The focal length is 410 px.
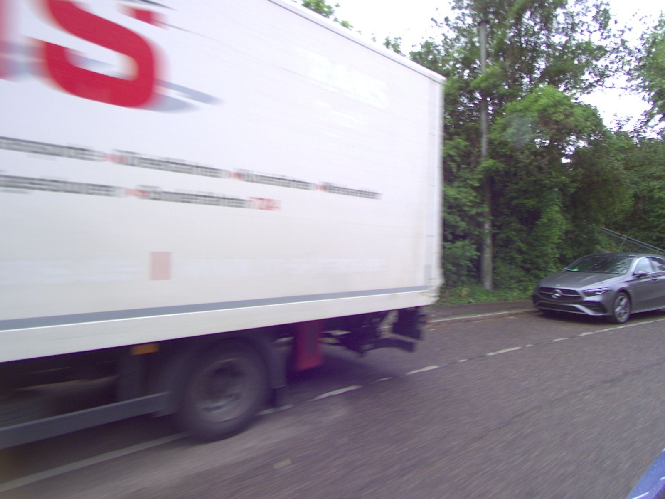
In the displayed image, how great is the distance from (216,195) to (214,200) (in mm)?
47

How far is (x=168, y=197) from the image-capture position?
2730 mm

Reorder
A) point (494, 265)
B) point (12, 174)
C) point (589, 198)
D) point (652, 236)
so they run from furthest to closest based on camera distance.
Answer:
point (652, 236)
point (589, 198)
point (494, 265)
point (12, 174)

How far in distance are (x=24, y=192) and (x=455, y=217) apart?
34.7 feet

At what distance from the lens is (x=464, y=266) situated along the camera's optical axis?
12.1 meters

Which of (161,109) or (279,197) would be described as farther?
(279,197)

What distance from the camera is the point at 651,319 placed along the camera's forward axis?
337 inches

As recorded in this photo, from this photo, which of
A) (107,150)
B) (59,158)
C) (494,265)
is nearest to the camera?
(59,158)

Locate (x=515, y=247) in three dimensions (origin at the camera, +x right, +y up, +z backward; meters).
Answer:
(5.88, 0.07, -13.03)

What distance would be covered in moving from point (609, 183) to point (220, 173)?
14.9 metres

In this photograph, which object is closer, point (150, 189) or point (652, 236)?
point (150, 189)

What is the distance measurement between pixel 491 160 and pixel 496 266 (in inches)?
134

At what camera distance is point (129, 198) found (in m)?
2.59

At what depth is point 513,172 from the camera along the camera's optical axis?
14.9 metres

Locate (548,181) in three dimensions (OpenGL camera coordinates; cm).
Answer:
(649, 197, -1216)

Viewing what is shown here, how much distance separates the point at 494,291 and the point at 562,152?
4.64m

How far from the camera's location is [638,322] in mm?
8185

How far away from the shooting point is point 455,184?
12.0m

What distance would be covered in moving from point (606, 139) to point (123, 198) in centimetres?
1320

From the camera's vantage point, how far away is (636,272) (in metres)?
8.76

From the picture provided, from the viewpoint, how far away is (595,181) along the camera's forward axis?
13995 millimetres

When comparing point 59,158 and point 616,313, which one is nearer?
point 59,158

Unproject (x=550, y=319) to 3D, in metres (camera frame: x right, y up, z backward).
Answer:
(4.61, -1.43, -8.59)
